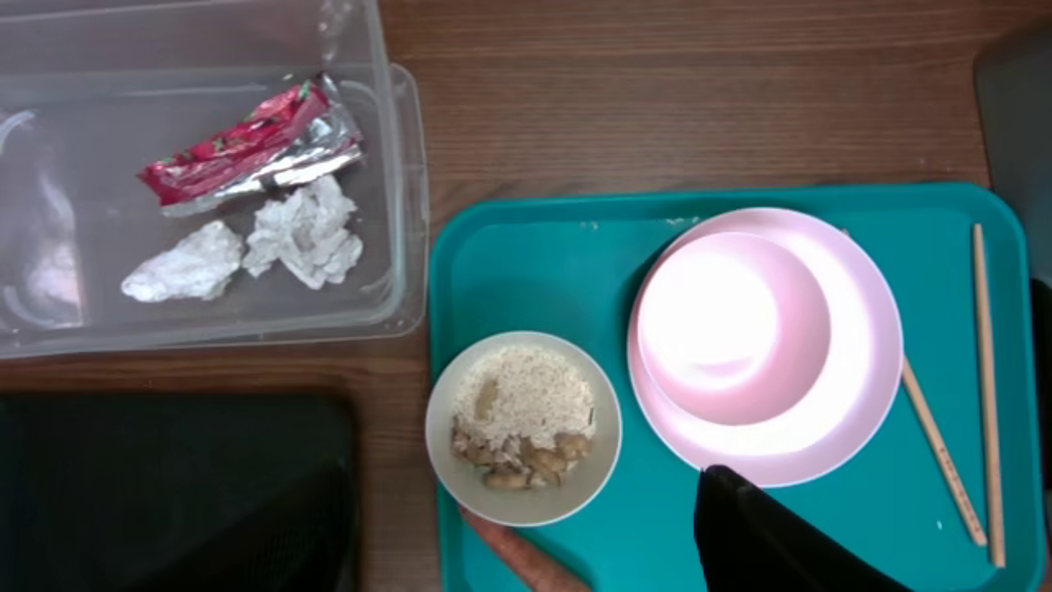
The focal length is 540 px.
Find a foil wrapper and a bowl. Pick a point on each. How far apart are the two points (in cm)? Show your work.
Foil wrapper: at (293, 142), depth ≈ 33.6 cm
Bowl: at (535, 507), depth ≈ 33.8 cm
Gap across the image ≈ 27.7 cm
Depth gap = 33.8 - 33.6 = 0.2 cm
Total distance = √(gap across the image² + depth gap²) = √(27.7² + 0.2²) = 27.7 cm
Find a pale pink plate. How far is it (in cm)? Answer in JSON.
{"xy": [783, 451], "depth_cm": 36.8}
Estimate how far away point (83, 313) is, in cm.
36.6
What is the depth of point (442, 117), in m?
0.38
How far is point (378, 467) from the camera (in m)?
0.37
